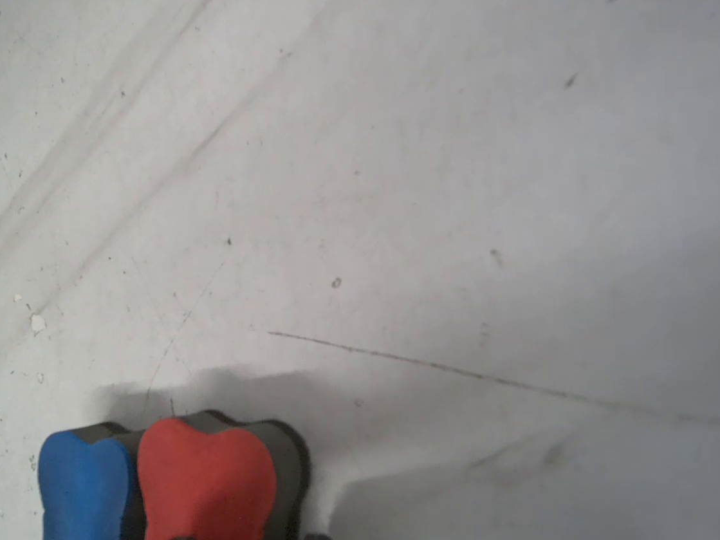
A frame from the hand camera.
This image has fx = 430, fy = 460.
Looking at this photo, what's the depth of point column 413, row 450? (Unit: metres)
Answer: 0.103 metres.
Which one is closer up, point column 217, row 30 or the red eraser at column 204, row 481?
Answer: The red eraser at column 204, row 481.
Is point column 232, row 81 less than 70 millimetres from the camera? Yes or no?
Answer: No.
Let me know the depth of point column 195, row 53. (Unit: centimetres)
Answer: 13.0 centimetres.
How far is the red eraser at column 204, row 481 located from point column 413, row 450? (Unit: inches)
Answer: 1.9 inches.
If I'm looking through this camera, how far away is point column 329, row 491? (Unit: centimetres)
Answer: 10.7 centimetres.
